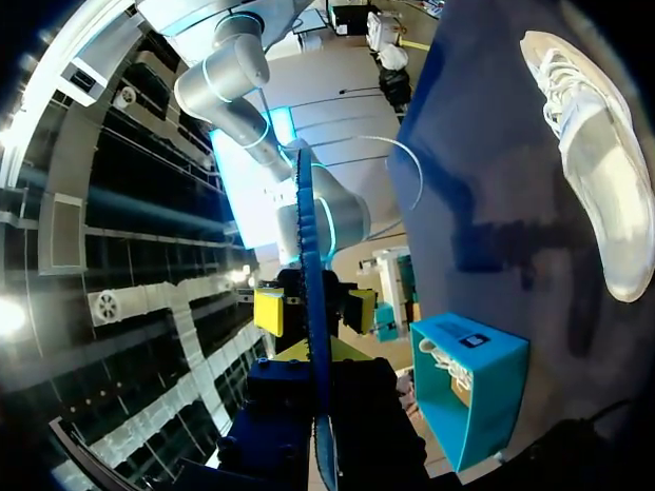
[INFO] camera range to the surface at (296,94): 81.3 inches
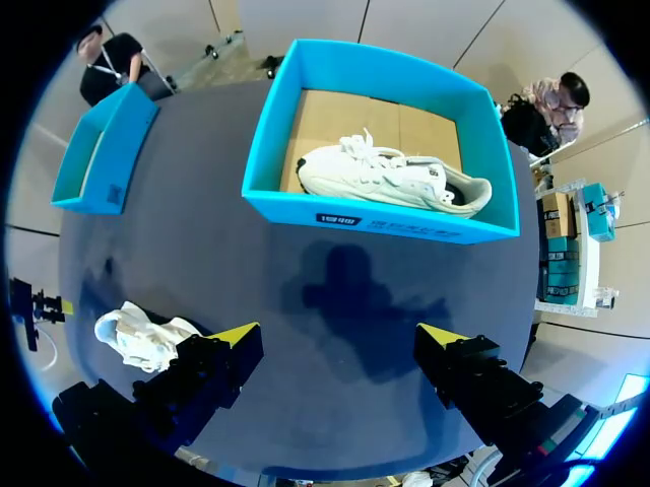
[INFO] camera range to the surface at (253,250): 13.1 inches
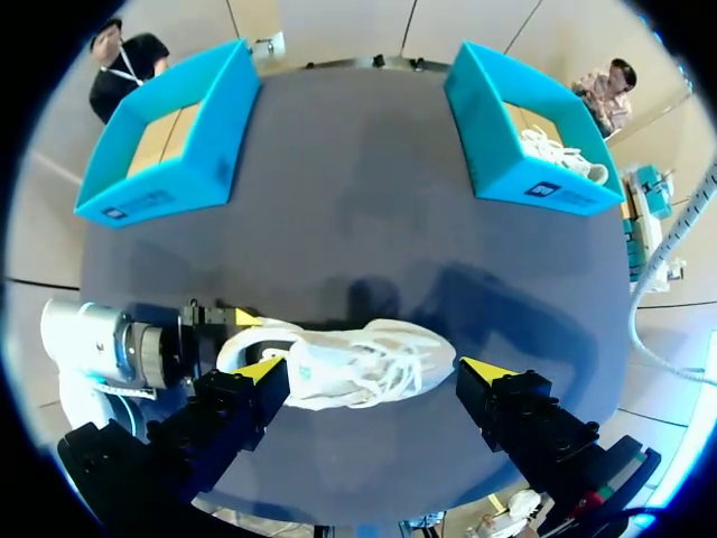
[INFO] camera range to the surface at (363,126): 13.9 inches
